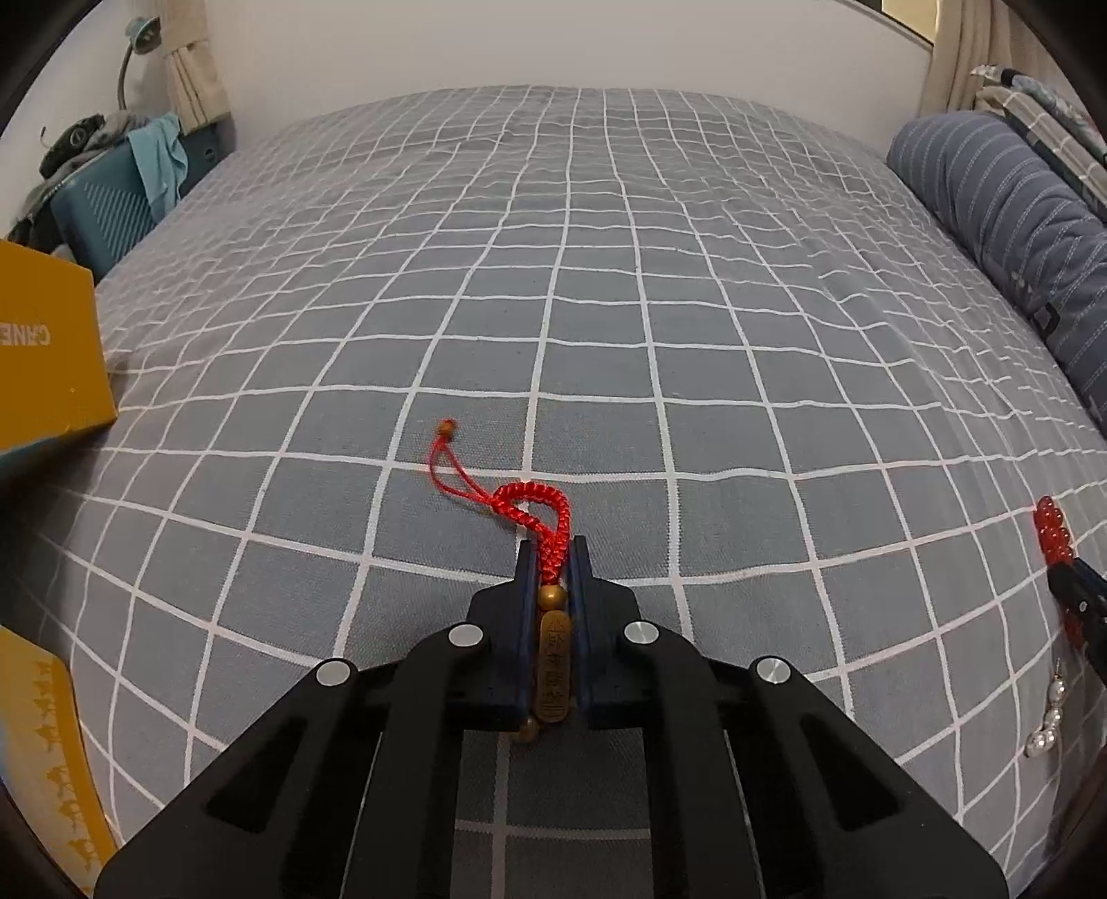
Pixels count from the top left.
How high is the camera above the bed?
Roughly 11.5 centimetres.
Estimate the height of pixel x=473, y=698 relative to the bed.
Roughly 4.0 centimetres.
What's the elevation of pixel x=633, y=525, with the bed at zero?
Roughly 0.0 centimetres.
